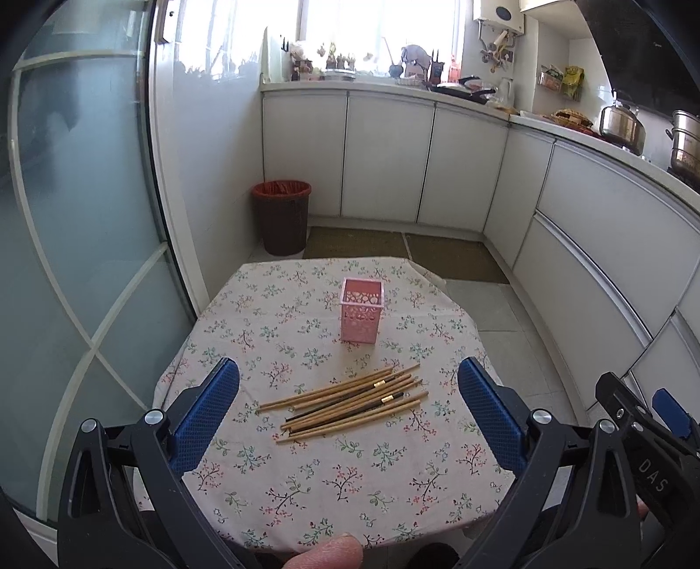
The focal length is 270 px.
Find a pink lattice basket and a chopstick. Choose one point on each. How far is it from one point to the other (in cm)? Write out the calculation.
Pink lattice basket: at (361, 295), depth ≈ 52.2 cm
Chopstick: at (402, 405), depth ≈ 40.3 cm
Offset across the image ≈ 18.8 cm
Depth offset = 52.2 − 40.3 = 11.9 cm
Straight-line distance = √(offset across the image² + depth offset²) = √(18.8² + 11.9²) = 22.2 cm
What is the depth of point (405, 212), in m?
1.345
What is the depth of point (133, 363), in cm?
31.9
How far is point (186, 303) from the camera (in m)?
0.512
